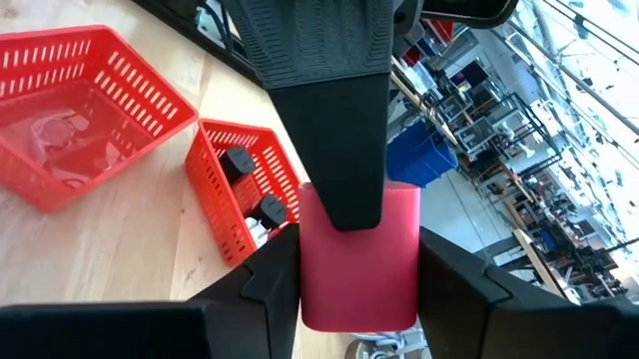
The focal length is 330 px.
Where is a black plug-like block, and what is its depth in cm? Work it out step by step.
Pixel: (236, 161)
Endpoints: (227, 150), (244, 175)
Apparent size = √((244 - 227)² + (175 - 150)²) = 30 px
Actual size ≈ 3.3 cm
Depth = focal length · actual size / apparent size = 330 · 3.3 / 30 = 36.3 cm
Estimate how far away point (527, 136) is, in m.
4.80
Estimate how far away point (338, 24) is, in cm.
7.6
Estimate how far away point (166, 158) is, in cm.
33.1
